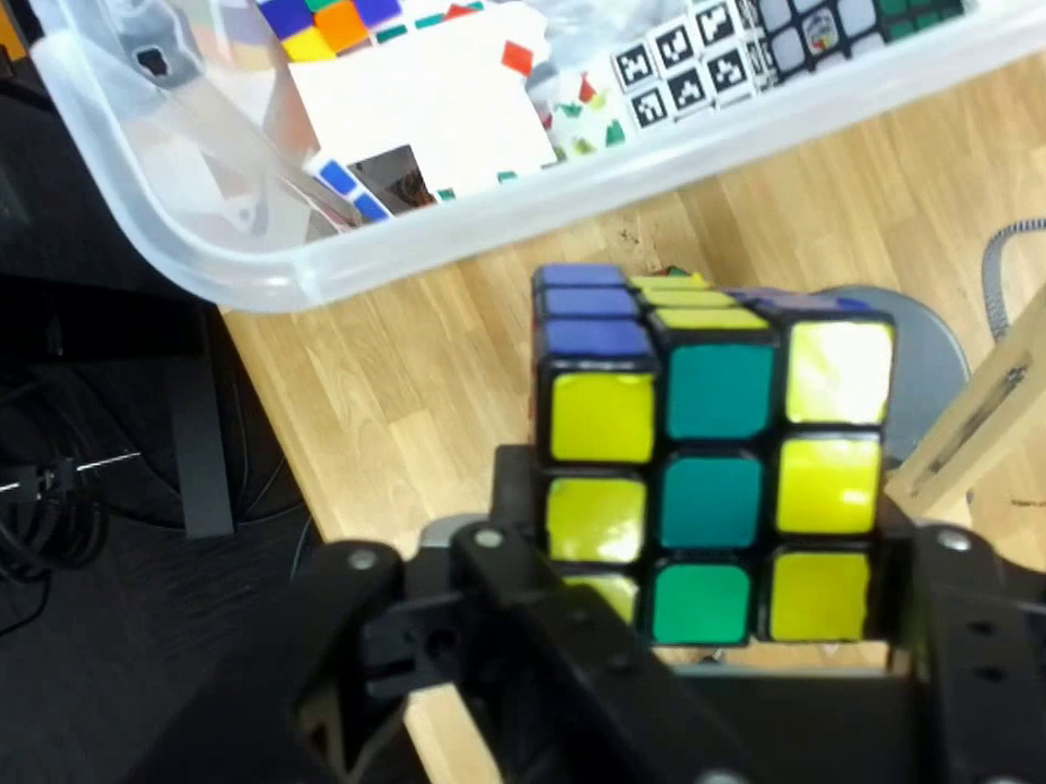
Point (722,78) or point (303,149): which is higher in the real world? Point (722,78).
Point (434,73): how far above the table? 12 cm.
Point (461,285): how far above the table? 0 cm.
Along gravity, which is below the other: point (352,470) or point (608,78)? Point (352,470).
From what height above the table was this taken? 49 cm.
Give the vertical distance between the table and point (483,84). 12 cm.
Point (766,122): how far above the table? 28 cm.
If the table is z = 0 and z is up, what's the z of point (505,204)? 28 cm.
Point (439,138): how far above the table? 13 cm.
